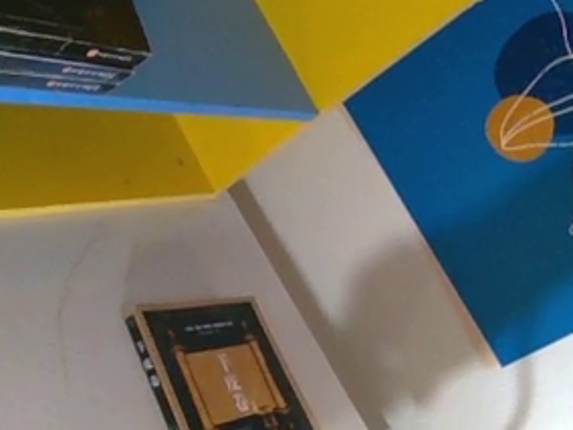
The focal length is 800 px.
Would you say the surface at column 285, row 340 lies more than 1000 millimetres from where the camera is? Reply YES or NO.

NO

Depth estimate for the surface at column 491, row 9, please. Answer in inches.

It's 29.4 inches away.

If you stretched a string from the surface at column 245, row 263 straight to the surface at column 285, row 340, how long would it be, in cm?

Looks like 8.2 centimetres.

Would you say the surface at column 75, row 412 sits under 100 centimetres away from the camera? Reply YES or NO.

YES

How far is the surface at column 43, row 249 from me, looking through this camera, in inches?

Roughly 22.0 inches.

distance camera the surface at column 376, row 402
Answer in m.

Around 0.841 metres.

